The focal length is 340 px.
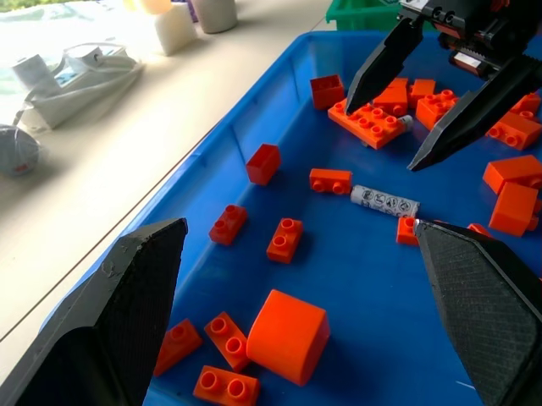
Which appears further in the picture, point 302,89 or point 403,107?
point 302,89

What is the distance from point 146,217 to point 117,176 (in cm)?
15.8

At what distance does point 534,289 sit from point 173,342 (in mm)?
173

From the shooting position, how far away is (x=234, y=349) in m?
0.179

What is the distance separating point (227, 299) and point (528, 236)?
18.7 centimetres

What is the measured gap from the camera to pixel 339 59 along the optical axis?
334 mm

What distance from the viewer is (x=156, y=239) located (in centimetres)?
7.8

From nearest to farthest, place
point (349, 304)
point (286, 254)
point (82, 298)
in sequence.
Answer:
point (82, 298) < point (349, 304) < point (286, 254)

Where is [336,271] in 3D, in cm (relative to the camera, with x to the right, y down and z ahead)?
(4.2, 4.2, 20.8)

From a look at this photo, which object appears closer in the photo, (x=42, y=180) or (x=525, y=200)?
(x=525, y=200)

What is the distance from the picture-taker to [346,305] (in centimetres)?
19.1

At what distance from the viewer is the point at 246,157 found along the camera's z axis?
10.53 inches

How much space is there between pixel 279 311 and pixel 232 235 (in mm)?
86

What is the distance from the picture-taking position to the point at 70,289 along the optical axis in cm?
21.9

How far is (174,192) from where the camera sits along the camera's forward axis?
0.672ft

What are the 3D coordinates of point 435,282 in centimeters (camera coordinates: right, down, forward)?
(4.4, 2.1, 8.8)

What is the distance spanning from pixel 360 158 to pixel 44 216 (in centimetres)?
28.2

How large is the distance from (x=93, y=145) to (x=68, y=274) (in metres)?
0.179

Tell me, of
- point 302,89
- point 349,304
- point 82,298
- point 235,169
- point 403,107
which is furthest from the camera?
point 302,89

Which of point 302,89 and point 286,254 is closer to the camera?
point 286,254

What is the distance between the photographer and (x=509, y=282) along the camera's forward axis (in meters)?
0.062

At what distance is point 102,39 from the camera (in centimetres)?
45.5

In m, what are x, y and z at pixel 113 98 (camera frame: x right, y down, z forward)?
(-0.208, -0.142, 0.443)
